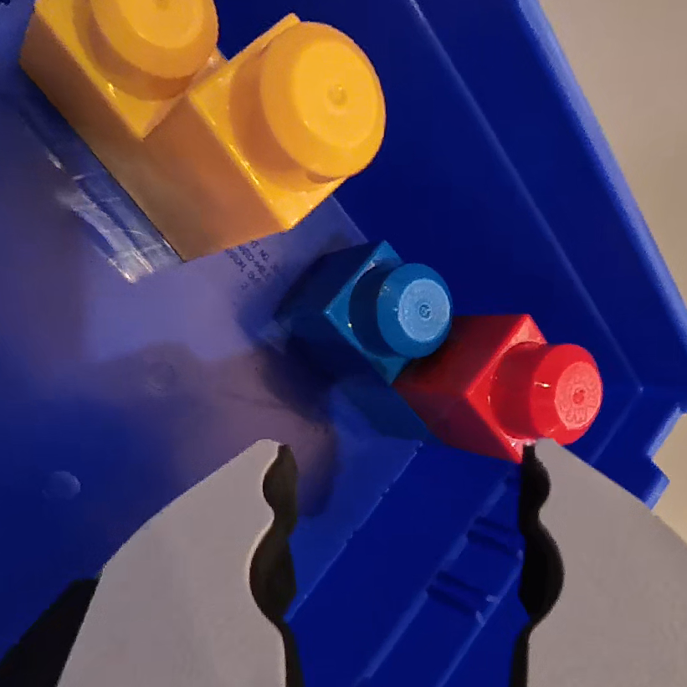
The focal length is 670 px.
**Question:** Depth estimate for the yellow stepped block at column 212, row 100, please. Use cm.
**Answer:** 15.1

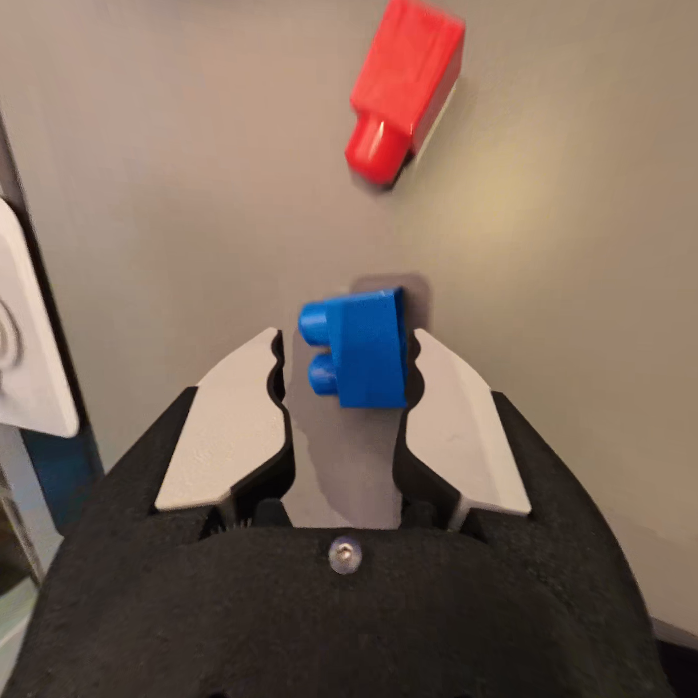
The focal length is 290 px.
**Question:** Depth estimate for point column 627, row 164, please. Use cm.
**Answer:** 13.0

